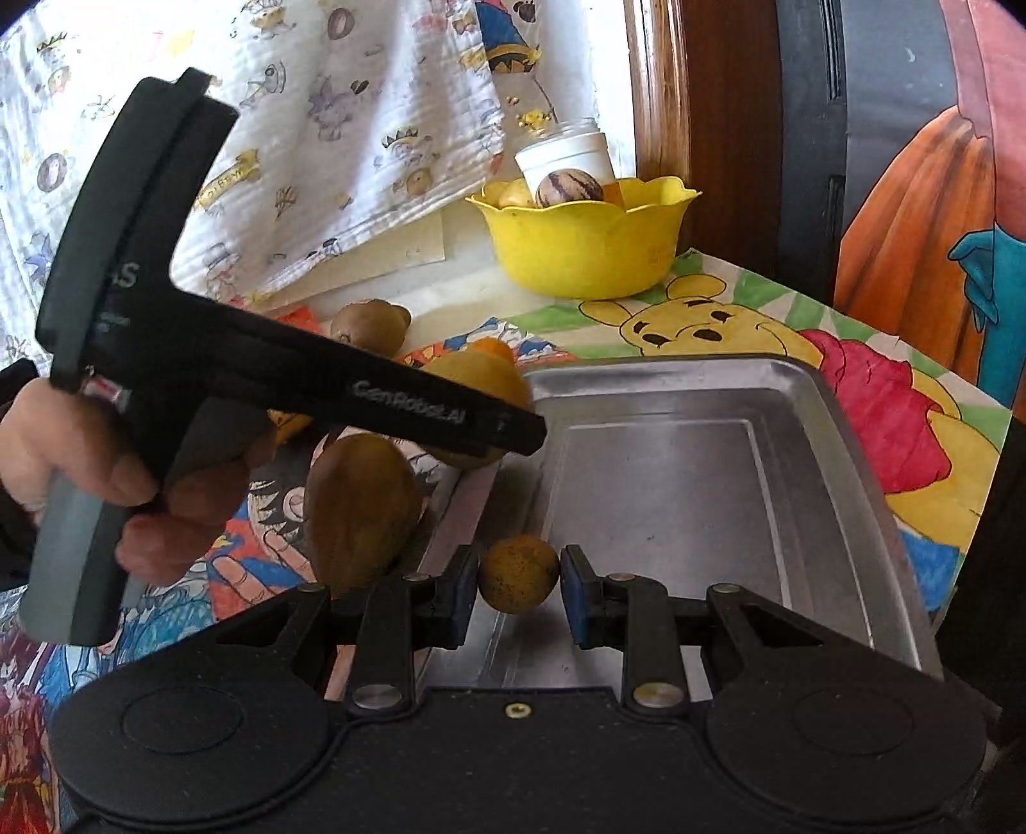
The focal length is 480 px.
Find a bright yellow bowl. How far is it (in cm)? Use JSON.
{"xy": [589, 250], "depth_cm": 36.0}
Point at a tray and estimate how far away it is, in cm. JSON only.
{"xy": [685, 473], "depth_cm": 22.3}
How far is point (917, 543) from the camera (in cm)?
14.5
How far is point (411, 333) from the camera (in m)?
0.407
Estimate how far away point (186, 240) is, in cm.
30.9
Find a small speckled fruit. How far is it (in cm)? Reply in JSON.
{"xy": [518, 571], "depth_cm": 13.3}
